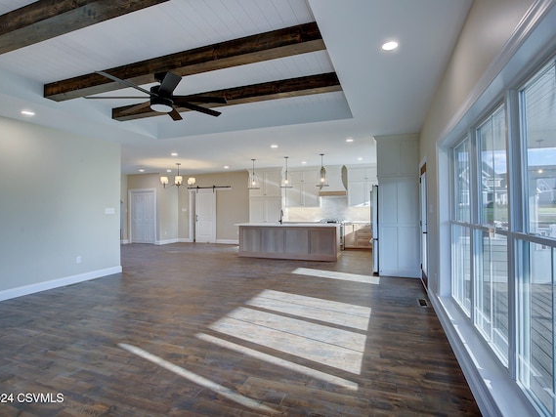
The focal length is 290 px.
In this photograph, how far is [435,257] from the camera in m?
3.57

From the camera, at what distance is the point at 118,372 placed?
2.31 metres

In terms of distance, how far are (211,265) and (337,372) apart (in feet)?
16.2

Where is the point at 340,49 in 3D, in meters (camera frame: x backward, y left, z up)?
(-2.43, -0.54, 1.35)

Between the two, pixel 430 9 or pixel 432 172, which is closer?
pixel 430 9

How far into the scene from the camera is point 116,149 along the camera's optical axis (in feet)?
19.8

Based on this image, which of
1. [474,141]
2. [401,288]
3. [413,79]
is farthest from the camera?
[401,288]

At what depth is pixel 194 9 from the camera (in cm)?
242

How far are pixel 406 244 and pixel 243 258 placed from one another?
163 inches

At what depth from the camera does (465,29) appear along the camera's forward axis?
2.02m

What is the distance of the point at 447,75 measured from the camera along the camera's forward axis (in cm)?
272

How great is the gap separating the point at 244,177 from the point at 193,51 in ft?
24.8

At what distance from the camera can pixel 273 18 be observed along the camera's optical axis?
2.50 metres

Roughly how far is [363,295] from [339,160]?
4900 mm

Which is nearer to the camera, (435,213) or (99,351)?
(99,351)

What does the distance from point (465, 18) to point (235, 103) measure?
2.87 meters

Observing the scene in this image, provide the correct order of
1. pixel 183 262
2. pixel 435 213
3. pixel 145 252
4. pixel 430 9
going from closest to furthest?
pixel 430 9, pixel 435 213, pixel 183 262, pixel 145 252

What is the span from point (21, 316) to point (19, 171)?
2.22 metres

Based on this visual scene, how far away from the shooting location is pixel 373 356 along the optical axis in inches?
95.2

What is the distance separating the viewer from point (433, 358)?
2.36 m

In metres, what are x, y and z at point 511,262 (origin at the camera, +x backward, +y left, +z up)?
(-1.57, -1.32, -0.30)

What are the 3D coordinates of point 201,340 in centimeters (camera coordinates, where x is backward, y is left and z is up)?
(-282, 73, -127)

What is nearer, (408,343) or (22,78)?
(408,343)
